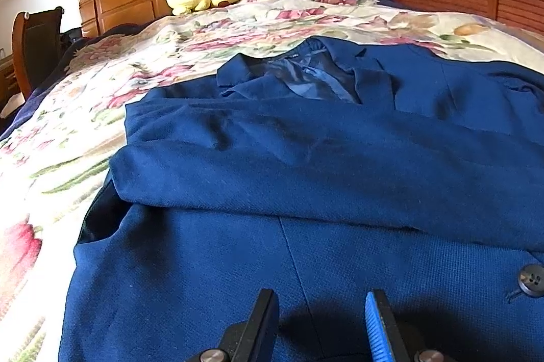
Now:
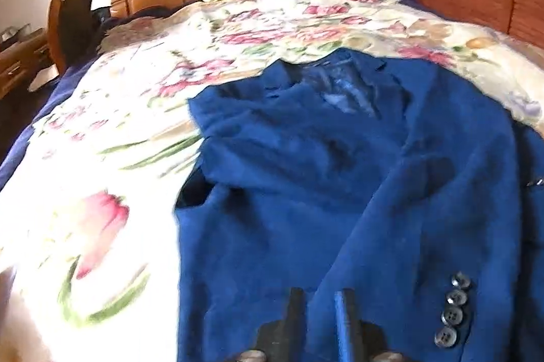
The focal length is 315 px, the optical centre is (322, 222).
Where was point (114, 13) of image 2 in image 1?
[85, 34]
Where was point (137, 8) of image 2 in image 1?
[108, 27]
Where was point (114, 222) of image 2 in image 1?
[24, 260]
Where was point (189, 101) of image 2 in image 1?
[127, 106]
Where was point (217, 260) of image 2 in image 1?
[109, 322]
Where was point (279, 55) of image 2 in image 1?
[244, 55]
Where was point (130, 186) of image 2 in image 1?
[48, 214]
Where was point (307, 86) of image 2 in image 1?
[269, 78]
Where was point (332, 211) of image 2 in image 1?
[290, 235]
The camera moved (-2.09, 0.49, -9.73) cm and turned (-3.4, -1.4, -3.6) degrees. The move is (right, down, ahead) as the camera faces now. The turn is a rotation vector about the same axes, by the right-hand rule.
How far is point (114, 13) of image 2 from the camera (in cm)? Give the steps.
Same point in image 1: (85, 34)
Lens distortion: too large to triangulate
Estimated depth ≈ 105.2 cm
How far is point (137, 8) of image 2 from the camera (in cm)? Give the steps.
Same point in image 1: (108, 27)
Lens distortion: too large to triangulate
Estimated depth ≈ 108.6 cm
